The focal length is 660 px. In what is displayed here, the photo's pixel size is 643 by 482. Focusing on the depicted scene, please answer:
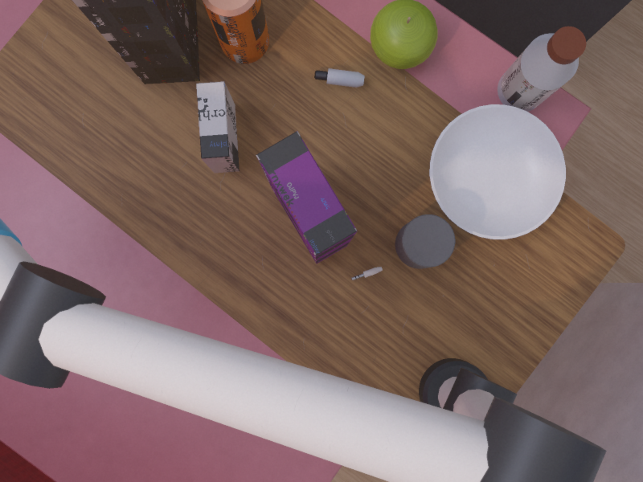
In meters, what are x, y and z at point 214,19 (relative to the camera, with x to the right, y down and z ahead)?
(-0.099, -0.204, 0.608)

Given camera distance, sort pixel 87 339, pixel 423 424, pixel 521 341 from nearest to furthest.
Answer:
pixel 423 424
pixel 87 339
pixel 521 341

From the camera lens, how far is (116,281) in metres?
0.700

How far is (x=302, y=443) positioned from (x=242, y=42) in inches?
17.57

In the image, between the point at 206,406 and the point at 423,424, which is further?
the point at 206,406

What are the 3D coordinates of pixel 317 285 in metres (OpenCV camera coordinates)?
(-0.004, 0.047, 0.701)

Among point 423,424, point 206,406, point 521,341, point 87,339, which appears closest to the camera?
point 423,424

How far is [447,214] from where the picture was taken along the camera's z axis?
2.222ft

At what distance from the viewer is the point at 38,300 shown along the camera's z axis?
36.9cm

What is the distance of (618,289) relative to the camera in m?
1.245

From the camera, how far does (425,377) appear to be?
67.3 cm

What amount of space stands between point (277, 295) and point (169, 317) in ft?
0.382

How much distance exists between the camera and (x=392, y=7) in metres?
0.663

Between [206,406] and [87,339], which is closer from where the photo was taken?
[206,406]

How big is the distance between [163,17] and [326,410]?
376 millimetres

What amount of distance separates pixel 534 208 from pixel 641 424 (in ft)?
1.327

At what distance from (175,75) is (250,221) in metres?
0.172

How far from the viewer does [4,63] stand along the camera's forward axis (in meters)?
0.716

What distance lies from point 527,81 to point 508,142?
0.088 metres

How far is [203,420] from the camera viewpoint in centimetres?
69.1

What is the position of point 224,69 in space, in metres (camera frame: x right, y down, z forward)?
(-0.105, -0.186, 0.716)

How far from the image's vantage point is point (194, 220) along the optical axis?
2.313 ft

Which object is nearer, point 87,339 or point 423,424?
point 423,424
